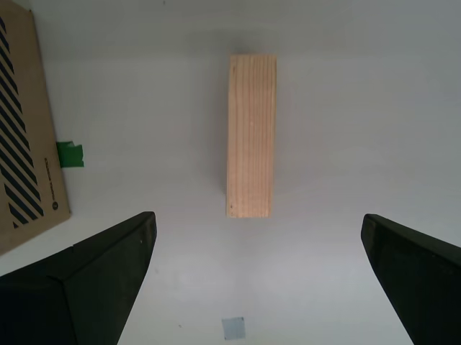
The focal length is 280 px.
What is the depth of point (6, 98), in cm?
21.3
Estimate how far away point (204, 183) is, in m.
0.282
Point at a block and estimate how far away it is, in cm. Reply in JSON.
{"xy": [252, 72], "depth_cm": 20.6}
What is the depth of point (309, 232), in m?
0.291
